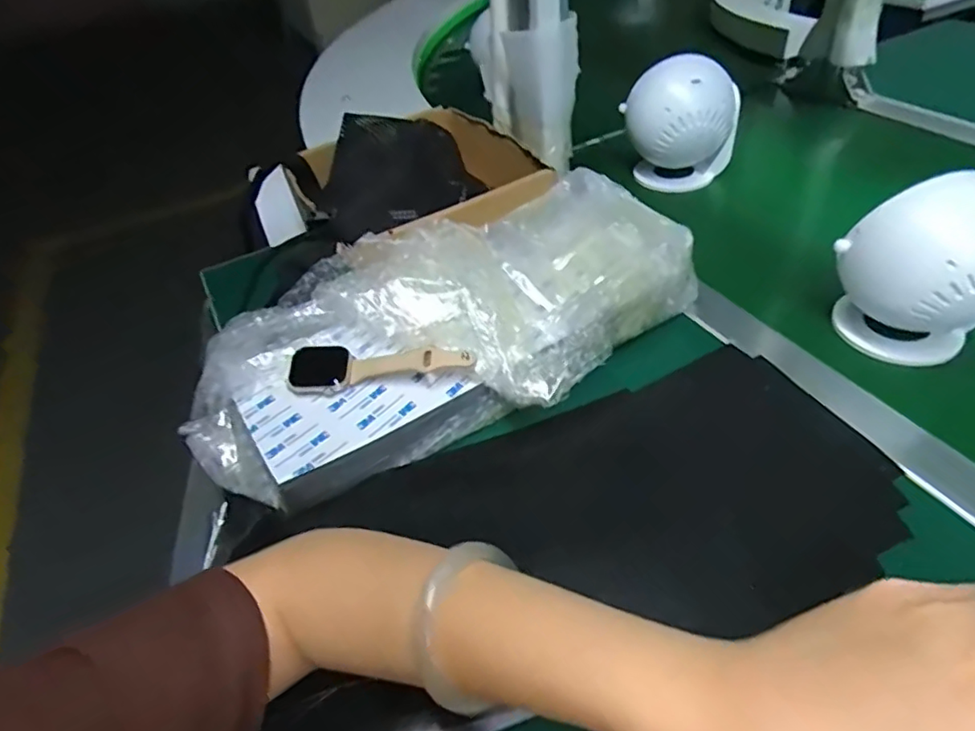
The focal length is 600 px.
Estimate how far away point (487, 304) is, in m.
0.416
